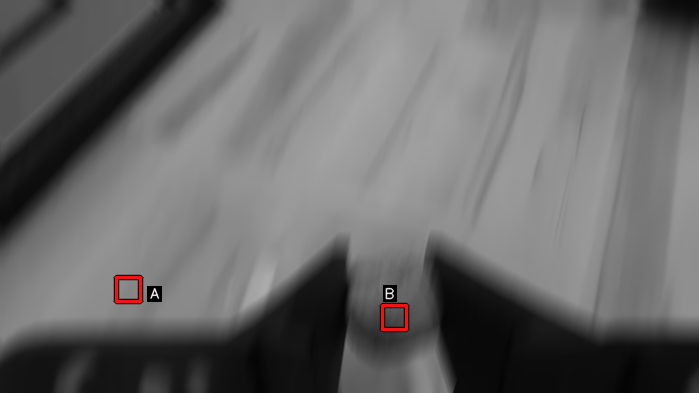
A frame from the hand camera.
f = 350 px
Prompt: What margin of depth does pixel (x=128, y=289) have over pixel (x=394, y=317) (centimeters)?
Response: 11.0 centimetres.

